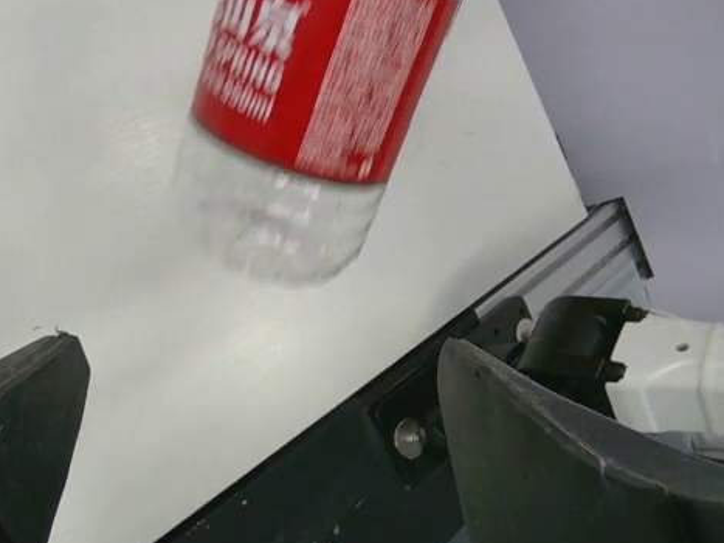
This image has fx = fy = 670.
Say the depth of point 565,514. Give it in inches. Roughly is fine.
It's roughly 3 inches from the lens.
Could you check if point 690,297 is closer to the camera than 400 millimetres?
nope
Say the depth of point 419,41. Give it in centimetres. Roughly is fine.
17 centimetres.
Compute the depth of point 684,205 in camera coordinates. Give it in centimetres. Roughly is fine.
72 centimetres or so.
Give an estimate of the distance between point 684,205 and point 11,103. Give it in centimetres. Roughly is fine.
It comes to 63 centimetres.
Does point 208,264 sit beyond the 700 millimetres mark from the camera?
nope
